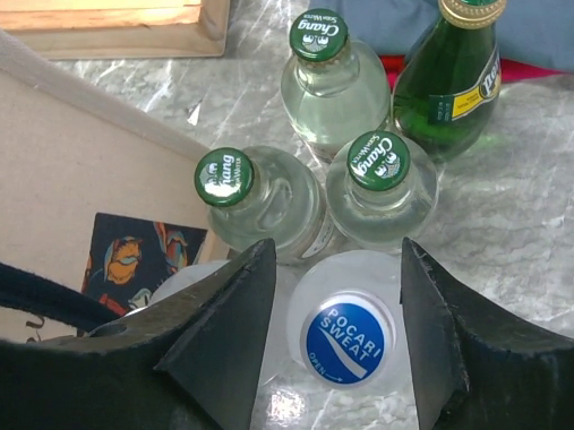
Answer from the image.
Ranked by vertical place in the image, with rank 1 nearest the top edge, which of the beverage near column 334, row 83 or the Pocari Sweat bottle cap near column 347, row 335 has the higher-numbered rank?
A. the beverage
B. the Pocari Sweat bottle cap
B

In a depth map from this camera where larger values mean farther, would the beverage near column 334, row 83 have a smaller value than the Pocari Sweat bottle cap near column 347, row 335?
A. no
B. yes
A

